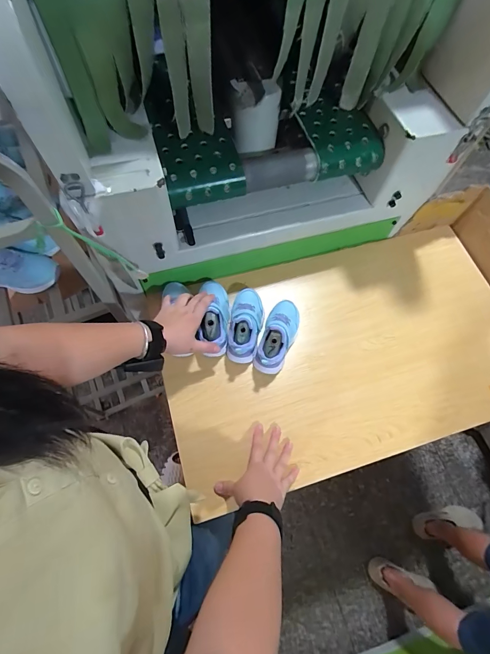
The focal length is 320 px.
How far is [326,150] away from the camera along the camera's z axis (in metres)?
0.619

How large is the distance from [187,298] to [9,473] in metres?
0.444

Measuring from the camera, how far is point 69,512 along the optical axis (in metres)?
0.243

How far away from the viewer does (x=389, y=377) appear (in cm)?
69.7

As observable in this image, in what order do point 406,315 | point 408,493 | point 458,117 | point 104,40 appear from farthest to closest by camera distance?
1. point 408,493
2. point 406,315
3. point 458,117
4. point 104,40

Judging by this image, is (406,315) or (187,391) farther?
(406,315)

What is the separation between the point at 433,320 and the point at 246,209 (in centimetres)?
49.9

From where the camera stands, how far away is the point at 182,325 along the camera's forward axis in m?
0.592

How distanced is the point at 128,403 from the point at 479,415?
1136mm

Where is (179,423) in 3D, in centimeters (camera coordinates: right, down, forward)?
(-12.9, 19.2, 63.9)

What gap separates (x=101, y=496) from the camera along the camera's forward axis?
278 millimetres

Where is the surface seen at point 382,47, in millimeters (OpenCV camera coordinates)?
(236, -476, 553)

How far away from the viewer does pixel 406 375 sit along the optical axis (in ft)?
2.294

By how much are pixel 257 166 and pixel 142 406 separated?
107.3 cm

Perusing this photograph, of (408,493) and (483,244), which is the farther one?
(408,493)

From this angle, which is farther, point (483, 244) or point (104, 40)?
point (483, 244)

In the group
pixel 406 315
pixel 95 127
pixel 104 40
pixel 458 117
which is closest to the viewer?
pixel 104 40

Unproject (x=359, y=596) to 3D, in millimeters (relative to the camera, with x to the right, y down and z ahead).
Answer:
(414, 975, 1172)

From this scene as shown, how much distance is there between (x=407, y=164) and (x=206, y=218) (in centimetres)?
40.5

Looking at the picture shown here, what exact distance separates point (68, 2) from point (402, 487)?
5.258ft

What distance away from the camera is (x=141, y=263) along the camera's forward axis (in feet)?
2.031

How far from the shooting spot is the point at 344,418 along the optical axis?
65.9 centimetres

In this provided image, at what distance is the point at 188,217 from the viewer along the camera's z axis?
0.643 metres
